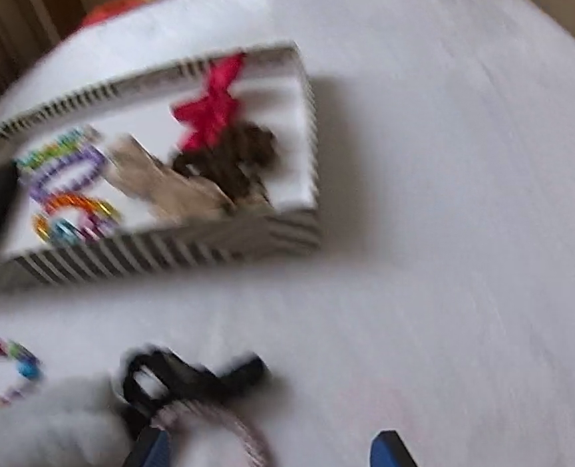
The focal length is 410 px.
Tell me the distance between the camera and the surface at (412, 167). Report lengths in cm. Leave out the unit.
26.8
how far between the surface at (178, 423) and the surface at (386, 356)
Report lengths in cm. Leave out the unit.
10.2
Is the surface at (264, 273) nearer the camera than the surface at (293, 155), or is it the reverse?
surface at (264, 273)
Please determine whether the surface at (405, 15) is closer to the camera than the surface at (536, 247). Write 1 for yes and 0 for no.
0
